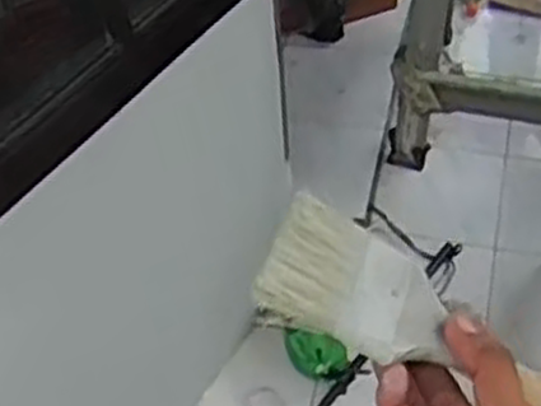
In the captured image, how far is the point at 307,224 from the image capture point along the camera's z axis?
0.45m

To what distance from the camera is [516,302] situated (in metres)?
2.08

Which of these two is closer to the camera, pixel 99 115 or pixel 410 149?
pixel 99 115

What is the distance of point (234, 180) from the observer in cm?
189.8

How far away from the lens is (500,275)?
2105 mm

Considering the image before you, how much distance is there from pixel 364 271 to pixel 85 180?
1343mm

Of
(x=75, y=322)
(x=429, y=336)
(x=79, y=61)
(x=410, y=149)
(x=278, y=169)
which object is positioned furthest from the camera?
(x=410, y=149)

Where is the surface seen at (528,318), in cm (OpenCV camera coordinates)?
(52.8, 23.7, 207.3)

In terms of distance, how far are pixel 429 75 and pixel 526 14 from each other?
0.72 metres

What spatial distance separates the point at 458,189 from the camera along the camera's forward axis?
2263mm

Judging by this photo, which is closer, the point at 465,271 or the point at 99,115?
the point at 99,115

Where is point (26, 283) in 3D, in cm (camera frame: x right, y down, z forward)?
(-41.1, 13.5, 173.6)

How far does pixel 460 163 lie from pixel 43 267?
1.01 m

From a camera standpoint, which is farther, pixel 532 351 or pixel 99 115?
pixel 532 351

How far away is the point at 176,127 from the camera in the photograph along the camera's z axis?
5.916 feet

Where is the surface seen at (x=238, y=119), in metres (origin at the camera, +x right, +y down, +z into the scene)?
(-0.058, -0.153, 1.876)

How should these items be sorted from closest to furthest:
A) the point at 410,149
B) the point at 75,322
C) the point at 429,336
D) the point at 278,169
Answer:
the point at 429,336
the point at 75,322
the point at 278,169
the point at 410,149

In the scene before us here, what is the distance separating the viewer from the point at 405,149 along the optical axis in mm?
2300

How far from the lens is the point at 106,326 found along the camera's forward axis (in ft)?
5.97

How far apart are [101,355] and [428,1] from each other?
39.15 inches

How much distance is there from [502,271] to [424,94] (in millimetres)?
411

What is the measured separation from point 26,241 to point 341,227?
1.34 meters

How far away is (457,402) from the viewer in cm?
48.1
